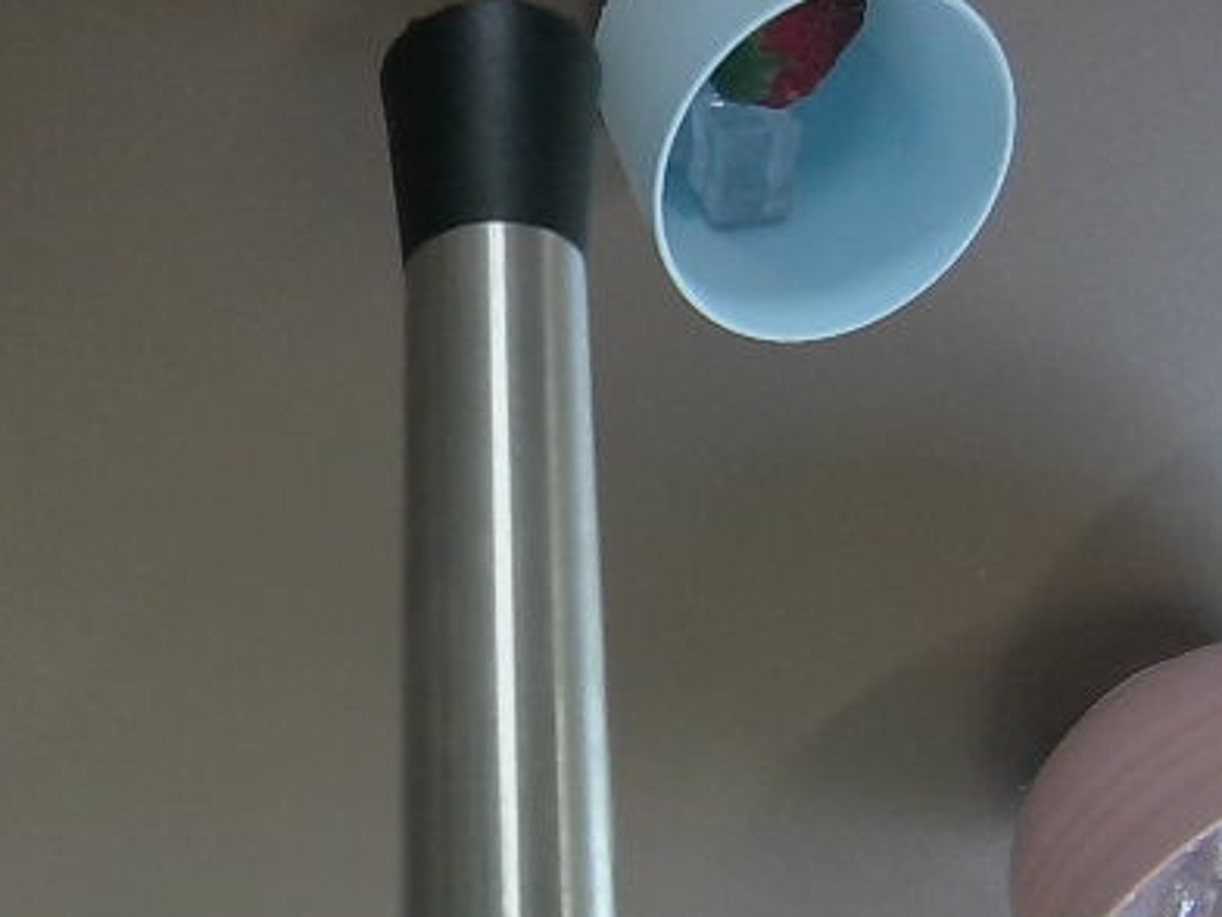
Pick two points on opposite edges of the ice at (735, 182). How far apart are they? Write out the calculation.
Physical size ≈ 2.8 cm
Endpoints: (729, 225), (748, 108)
Size in pixels = √((748 − 729)² + (225 − 108)²) = 119 px
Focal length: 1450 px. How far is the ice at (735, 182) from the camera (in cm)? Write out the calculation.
Depth = focal length × physical size / size in pixels = 1450 × 2.8 / 119 = 34.1 cm
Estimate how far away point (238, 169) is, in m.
0.356
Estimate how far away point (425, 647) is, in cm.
14.9
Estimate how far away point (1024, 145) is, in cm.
39.3
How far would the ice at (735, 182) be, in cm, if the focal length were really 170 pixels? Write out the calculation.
Depth = focal length × physical size / size in pixels = 170 × 2.8 / 119 = 4.0 cm
